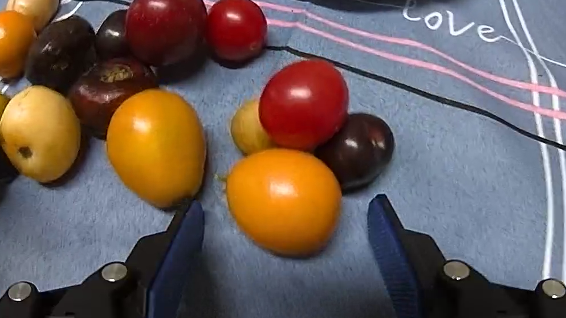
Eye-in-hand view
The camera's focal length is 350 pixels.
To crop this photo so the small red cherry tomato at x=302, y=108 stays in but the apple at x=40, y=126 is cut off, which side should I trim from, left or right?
left
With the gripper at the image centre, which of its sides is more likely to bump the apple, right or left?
left
